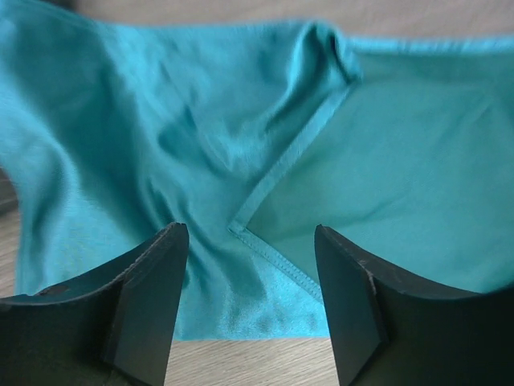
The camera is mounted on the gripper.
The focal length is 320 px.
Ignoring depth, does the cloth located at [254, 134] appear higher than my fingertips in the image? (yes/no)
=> yes
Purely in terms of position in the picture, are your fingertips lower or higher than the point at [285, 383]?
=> higher
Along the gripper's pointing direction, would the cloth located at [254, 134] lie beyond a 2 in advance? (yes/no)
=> yes
